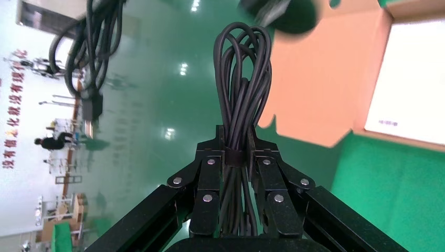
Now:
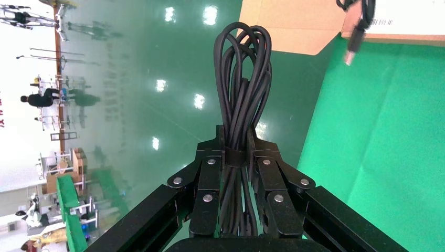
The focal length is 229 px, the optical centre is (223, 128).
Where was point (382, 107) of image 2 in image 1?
[396, 199]
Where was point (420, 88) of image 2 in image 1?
[430, 186]
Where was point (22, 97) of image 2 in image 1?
[36, 140]
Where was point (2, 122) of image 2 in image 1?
[12, 163]
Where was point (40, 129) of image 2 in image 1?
[46, 172]
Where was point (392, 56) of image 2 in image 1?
[400, 153]
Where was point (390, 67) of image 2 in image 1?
[400, 163]
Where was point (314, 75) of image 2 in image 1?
[329, 160]
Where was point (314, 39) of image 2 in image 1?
[328, 130]
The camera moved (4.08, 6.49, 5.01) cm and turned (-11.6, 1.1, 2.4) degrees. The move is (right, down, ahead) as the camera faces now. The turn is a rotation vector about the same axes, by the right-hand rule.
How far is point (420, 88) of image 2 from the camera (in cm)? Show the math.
Same point in image 1: (430, 186)
Lens distortion: small
Without the rotation = (430, 186) rotated by (11.6, -1.1, -2.4) degrees = (418, 130)
Parallax in y = 130 - 88 = 42 px
Pixels from centre = 130 - 128 = 2 px
Depth = (focal length * move down - pixels from centre * move ahead) / parallax = (229 * 6.49 - 2 * 5.01) / 42 = (1486.21 - 10.02) / 42 = 1476.19 / 42 = 35.1 cm
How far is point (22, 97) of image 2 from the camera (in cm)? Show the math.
Same point in image 1: (36, 140)
Lens distortion: small
Without the rotation = (36, 140) rotated by (11.6, -1.1, -2.4) degrees = (27, 101)
Parallax in x = 27 - 22 = 5 px, too small to triangulate
Estimated depth ~ 381.6 cm
